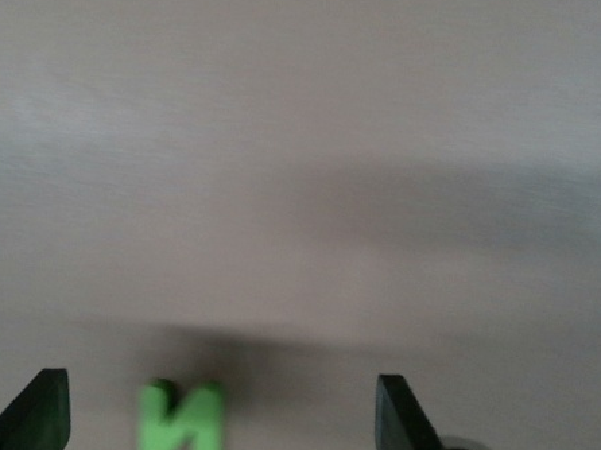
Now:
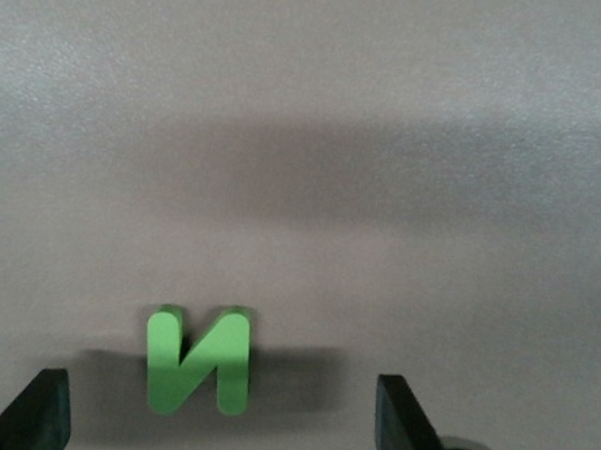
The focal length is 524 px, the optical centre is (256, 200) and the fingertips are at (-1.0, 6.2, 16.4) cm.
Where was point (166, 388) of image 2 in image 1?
[156, 446]
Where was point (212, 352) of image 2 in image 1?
[194, 419]
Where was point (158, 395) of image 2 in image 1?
out of view
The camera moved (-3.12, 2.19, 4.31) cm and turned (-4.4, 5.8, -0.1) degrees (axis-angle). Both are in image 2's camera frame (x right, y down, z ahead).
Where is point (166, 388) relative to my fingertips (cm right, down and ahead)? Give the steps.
Match in image 1: (156, 446)
Lens distortion: small
Without the rotation = (156, 446) rotated by (4.4, -5.8, 0.1) degrees = (104, 404)
Parallax in x = 104 − 166 = -62 px
Pixels from centre = 104 − 256 = -152 px
Depth = (focal length × move right − pixels from centre × move ahead) / parallax = (524 × (-3.12) − (-152) × 4.31) / (-62) = (-1634.88 − (-655.12)) / (-62) = -979.76 / (-62) = 15.8 cm
Right of the camera = (x − centre x) × depth / focal length = (166 − 256) × 15.8 / 524 = -2.7 cm
Down from the camera = (y − centre y) × depth / focal length = (388 − 200) × 15.8 / 524 = 5.7 cm
Offset = (right, down, depth) − fingertips = (-2.7, 5.7, 15.8) − (-1.0, 6.2, 16.4) = (-1.7, -0.5, -0.6) cm
Would the fingertips close on that exact spot? yes
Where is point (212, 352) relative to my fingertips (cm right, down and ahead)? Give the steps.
Match in image 1: (194, 419)
Lens distortion: small
Without the rotation = (194, 419) rotated by (4.4, -5.8, 0.1) degrees = (142, 376)
Parallax in x = 142 − 212 = -70 px
Pixels from centre = 142 − 256 = -114 px
Depth = (focal length × move right − pixels from centre × move ahead) / parallax = (524 × (-3.12) − (-114) × 4.31) / (-70) = (-1634.88 − (-491.34)) / (-70) = -1143.54 / (-70) = 16.3 cm
Right of the camera = (x − centre x) × depth / focal length = (212 − 256) × 16.3 / 524 = -1.4 cm
Down from the camera = (y − centre y) × depth / focal length = (352 − 200) × 16.3 / 524 = 4.7 cm
Offset = (right, down, depth) − fingertips = (-1.4, 4.7, 16.3) − (-1.0, 6.2, 16.4) = (-0.4, -1.5, -0.1) cm
Would the fingertips close on that exact spot? maybe
